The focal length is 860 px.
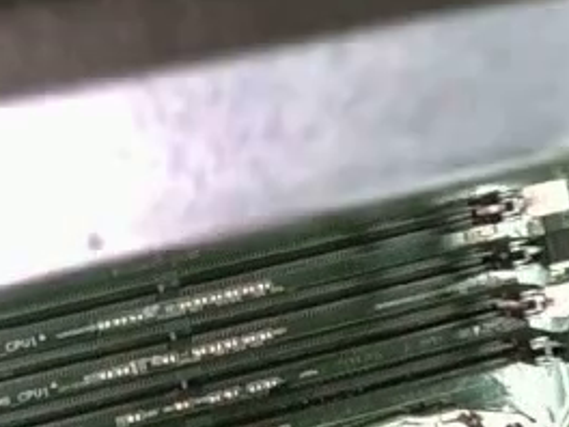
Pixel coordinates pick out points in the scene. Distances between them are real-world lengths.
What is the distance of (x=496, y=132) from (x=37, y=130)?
0.057ft

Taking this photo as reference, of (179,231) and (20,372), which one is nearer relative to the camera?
(179,231)

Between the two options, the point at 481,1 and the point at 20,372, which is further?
the point at 20,372

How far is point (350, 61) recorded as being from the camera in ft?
0.107

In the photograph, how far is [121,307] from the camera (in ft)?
0.578

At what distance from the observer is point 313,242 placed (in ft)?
0.588

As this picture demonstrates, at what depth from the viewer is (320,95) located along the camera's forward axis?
1.28 inches

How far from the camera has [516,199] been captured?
0.579ft

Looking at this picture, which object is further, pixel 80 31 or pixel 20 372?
pixel 20 372

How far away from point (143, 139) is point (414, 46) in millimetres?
11

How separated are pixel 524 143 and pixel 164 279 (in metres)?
0.148

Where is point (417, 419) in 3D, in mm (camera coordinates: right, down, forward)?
(28, 44, 180)

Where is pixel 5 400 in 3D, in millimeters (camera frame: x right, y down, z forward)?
(-57, 38, 173)

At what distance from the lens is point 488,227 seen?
0.600ft

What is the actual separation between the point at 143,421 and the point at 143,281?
0.095 ft

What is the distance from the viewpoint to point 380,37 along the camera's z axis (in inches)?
1.29

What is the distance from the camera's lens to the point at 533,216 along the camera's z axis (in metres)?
0.174

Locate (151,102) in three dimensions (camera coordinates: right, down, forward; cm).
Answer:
(-0.5, -0.4, 3.2)

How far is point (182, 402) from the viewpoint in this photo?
0.580 feet

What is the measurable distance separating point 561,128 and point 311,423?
15.3cm
